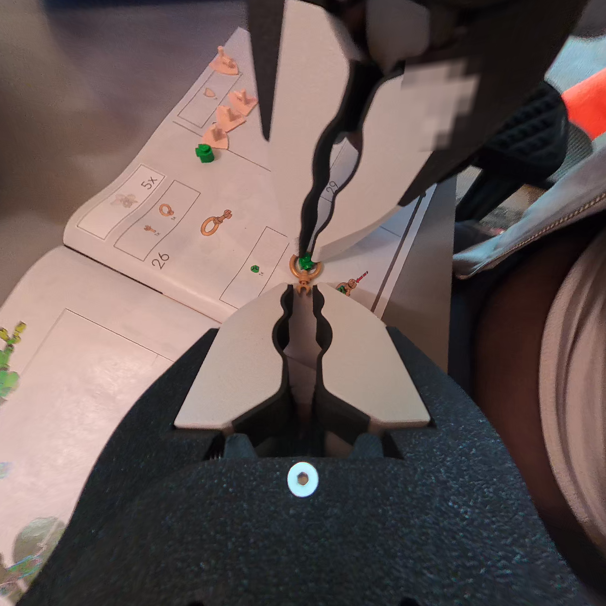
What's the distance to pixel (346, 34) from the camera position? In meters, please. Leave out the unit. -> 0.085
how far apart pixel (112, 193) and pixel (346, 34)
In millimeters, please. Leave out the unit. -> 142
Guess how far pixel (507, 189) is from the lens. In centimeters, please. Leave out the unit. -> 32.8
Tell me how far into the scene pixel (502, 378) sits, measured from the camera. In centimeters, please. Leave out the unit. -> 17.6
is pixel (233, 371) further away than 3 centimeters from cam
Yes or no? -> Yes
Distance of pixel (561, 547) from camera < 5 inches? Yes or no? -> No
